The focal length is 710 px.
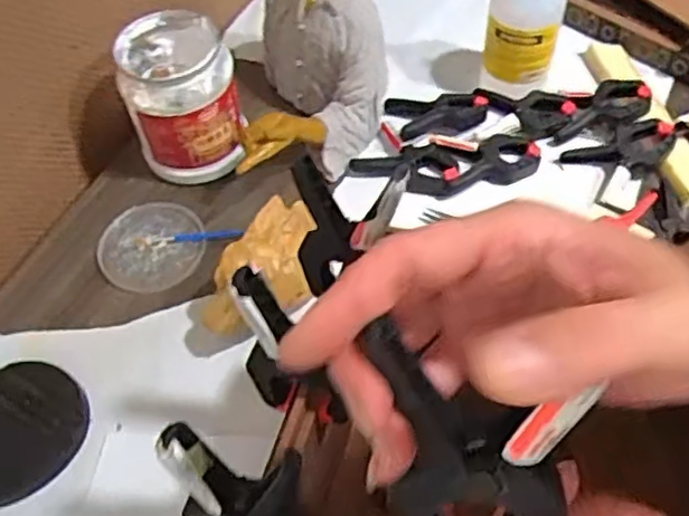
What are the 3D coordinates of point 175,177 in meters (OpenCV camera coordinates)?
(-0.182, -0.087, 0.764)

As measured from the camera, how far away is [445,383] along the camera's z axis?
0.241m

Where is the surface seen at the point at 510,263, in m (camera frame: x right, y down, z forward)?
(0.049, 0.001, 0.208)

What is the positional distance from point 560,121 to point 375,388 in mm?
606

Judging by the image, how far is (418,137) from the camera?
29.40 inches

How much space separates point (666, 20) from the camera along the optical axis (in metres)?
0.798

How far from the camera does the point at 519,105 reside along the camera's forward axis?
2.497 ft

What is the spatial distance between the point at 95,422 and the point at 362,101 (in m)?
0.406

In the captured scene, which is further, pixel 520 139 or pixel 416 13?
pixel 416 13

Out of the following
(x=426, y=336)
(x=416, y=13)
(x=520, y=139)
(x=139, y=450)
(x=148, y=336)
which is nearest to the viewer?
(x=426, y=336)

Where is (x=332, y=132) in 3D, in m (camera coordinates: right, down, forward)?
(-0.012, -0.130, 0.731)

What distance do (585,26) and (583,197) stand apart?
0.747 ft

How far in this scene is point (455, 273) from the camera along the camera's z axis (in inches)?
8.23

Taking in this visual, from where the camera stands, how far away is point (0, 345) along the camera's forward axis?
2.173 ft

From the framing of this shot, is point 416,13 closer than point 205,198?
No

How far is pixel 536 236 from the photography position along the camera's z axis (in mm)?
207

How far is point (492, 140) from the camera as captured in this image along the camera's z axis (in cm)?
74.7

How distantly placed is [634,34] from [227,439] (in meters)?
0.634

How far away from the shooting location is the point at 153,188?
0.779 meters

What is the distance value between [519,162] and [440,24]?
0.574 m

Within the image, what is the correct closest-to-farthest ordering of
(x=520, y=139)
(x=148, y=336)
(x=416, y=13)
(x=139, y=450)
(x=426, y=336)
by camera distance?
1. (x=426, y=336)
2. (x=139, y=450)
3. (x=148, y=336)
4. (x=520, y=139)
5. (x=416, y=13)

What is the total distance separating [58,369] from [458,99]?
0.488 meters

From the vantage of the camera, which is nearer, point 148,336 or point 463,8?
point 148,336
